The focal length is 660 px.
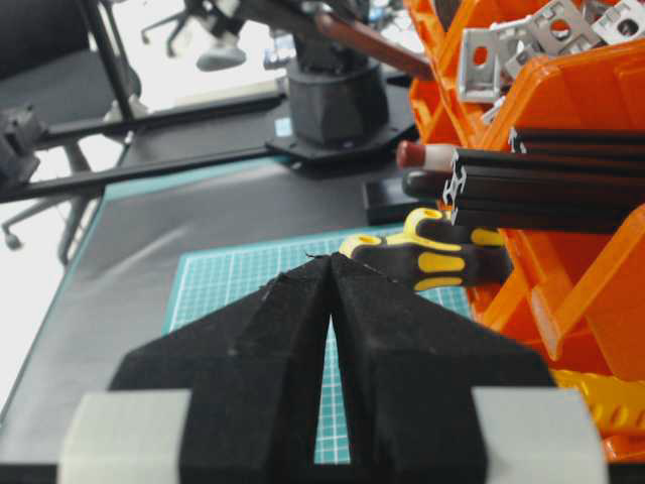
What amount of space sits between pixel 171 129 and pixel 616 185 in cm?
78.6

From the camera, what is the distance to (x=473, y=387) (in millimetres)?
73

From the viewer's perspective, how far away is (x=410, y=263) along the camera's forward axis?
0.323 m

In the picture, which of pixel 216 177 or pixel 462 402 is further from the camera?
pixel 216 177

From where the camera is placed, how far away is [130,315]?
61.6 centimetres

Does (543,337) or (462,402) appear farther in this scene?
(543,337)

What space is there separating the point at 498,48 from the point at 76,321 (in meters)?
0.479

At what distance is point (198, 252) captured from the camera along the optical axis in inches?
26.58

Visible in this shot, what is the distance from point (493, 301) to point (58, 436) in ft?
1.218

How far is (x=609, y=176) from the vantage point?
207mm

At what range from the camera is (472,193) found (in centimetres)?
20.6

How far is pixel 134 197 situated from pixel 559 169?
64.2 centimetres

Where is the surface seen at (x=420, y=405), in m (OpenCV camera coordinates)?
(0.011, 0.017, 0.071)

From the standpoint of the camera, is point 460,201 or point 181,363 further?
point 460,201

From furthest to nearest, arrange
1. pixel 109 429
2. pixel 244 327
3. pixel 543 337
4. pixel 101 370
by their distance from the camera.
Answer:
pixel 101 370 > pixel 543 337 > pixel 244 327 > pixel 109 429

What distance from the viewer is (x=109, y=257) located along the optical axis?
0.693 metres

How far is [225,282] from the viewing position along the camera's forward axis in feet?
2.046

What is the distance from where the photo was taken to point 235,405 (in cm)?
7.1

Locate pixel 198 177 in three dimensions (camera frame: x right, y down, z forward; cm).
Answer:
(-14.6, -8.9, 79.3)

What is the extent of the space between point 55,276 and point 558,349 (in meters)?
0.618

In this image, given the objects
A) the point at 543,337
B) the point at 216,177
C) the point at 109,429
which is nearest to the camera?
the point at 109,429

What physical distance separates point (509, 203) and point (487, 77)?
0.126m

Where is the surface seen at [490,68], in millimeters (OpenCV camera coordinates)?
(81, -87, 310)
